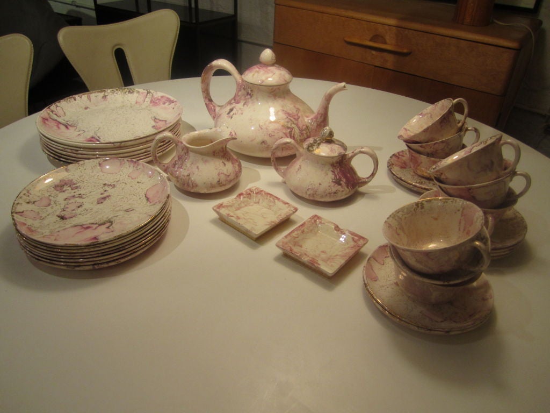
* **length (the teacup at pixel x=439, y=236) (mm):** 114
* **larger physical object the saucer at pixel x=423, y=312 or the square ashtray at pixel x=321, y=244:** saucer
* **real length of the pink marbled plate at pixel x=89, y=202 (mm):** 202
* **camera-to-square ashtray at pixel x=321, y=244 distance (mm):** 676
